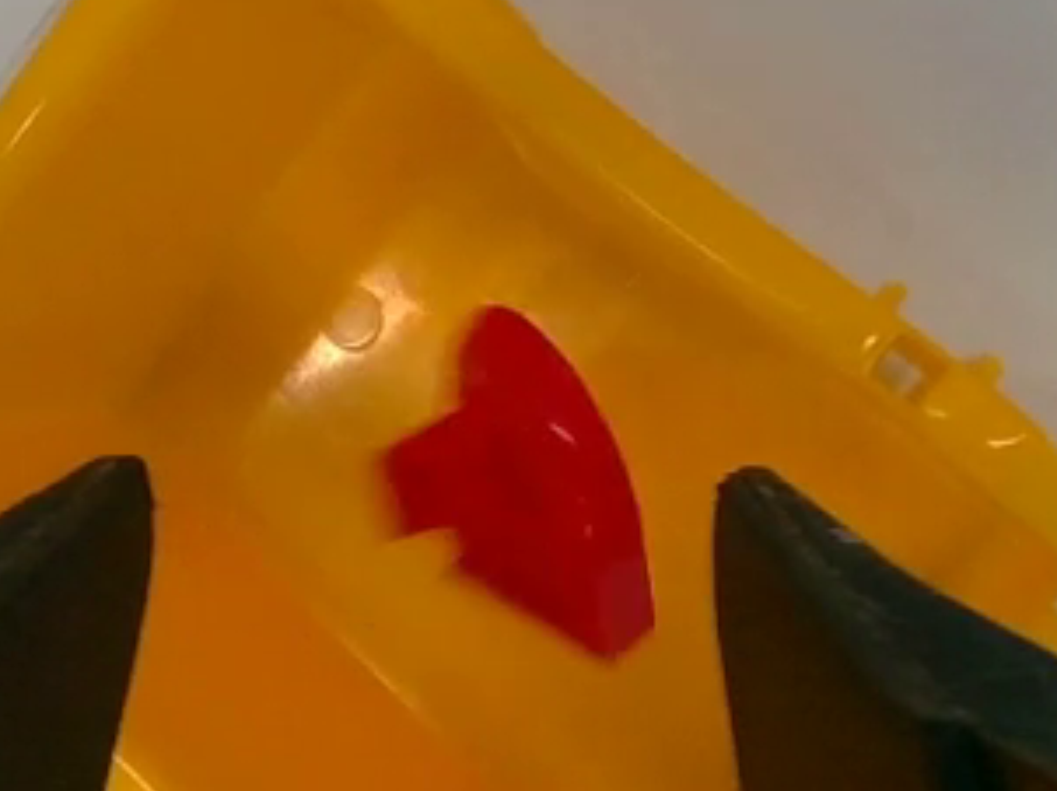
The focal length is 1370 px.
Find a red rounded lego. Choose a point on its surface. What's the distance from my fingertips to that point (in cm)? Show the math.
Where the fingertips would meet: pixel (421, 493), depth: about 14.9 cm
Red rounded lego: pixel (523, 477), depth: about 25.0 cm
Forward = object depth - fingertip depth = 25.0 - 14.9 = 10.1 cm
Right of the fingertips: about 1.5 cm
Down from the fingertips: about 0.9 cm
Straight-line distance = sqrt(forward^2 + right^2 + down^2) = sqrt(10.1^2 + 1.5^2 + 0.9^2) = 10.3 cm
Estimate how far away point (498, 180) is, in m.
0.254
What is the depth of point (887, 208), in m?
0.240
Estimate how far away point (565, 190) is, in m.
0.186
